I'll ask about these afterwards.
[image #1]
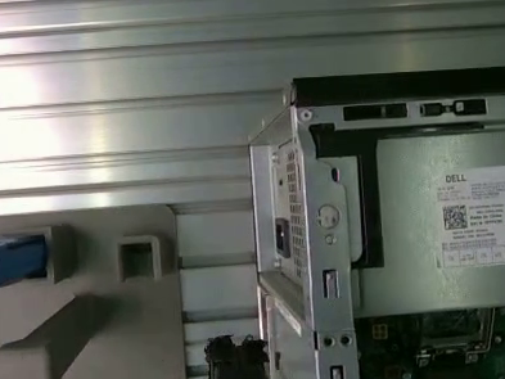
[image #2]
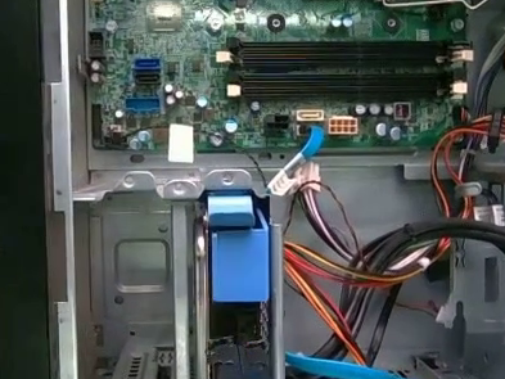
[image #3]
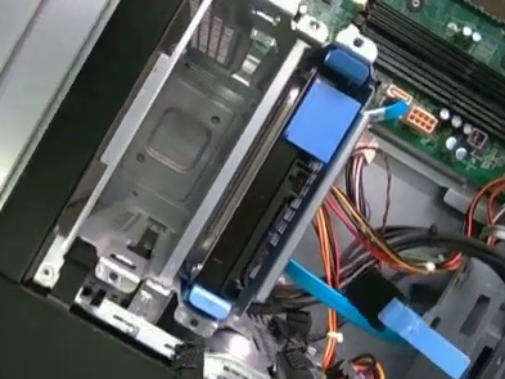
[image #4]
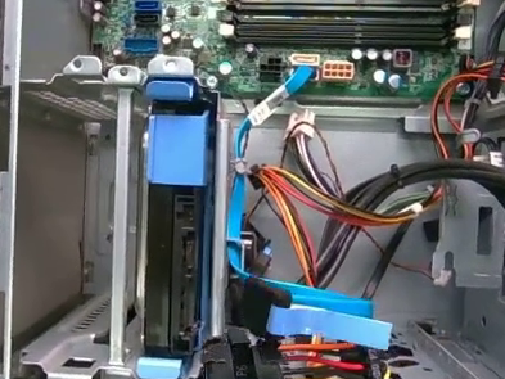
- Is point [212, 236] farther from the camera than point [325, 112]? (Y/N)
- N
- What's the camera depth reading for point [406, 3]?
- 32.1 centimetres
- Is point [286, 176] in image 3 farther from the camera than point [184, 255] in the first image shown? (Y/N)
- N
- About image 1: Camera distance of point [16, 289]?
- 34.6 centimetres
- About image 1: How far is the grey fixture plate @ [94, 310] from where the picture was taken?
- 35.2 centimetres
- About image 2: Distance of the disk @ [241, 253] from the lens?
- 18.9 centimetres
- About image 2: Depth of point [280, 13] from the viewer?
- 32.5 centimetres
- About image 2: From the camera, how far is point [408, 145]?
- 34.2 centimetres
